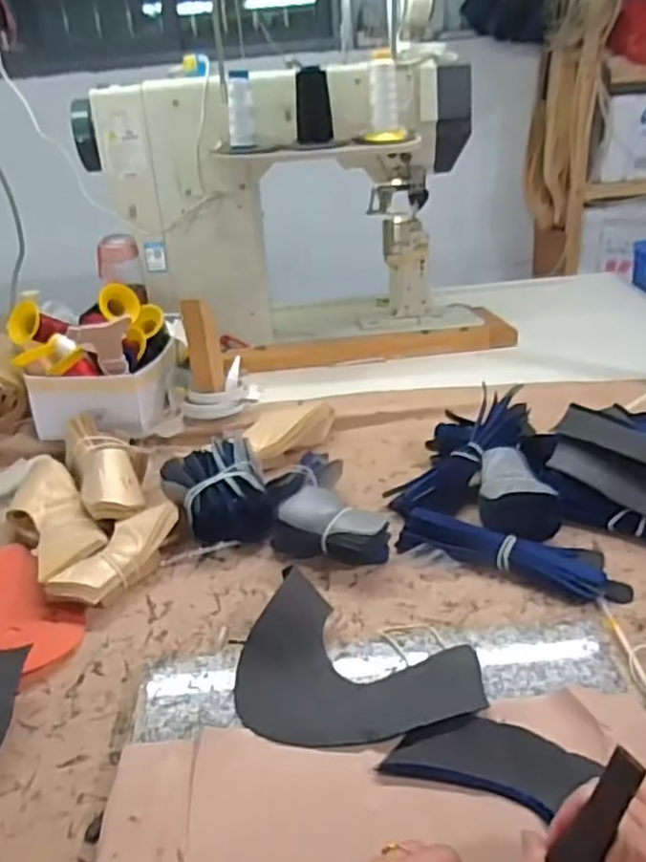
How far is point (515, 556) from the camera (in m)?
0.671
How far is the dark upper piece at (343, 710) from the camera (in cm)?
54.5
